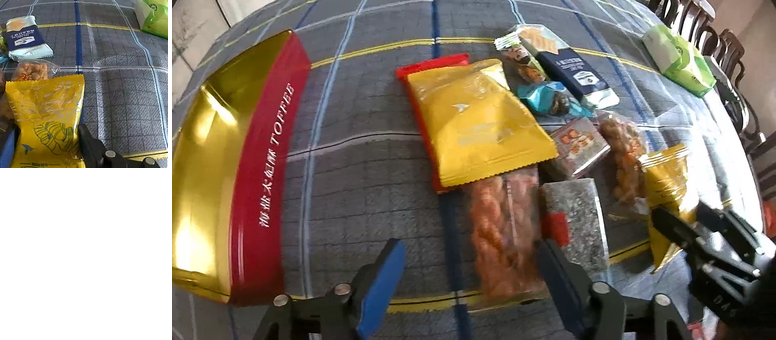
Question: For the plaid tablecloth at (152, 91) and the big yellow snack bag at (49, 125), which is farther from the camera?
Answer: The plaid tablecloth.

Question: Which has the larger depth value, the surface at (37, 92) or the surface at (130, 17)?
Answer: The surface at (130, 17).

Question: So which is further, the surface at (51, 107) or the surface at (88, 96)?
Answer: The surface at (88, 96).

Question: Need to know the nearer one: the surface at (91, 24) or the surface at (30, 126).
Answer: The surface at (30, 126).

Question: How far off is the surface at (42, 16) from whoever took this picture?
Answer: About 10.2 inches.

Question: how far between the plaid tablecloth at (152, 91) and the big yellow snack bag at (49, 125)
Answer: About 5.1 inches.

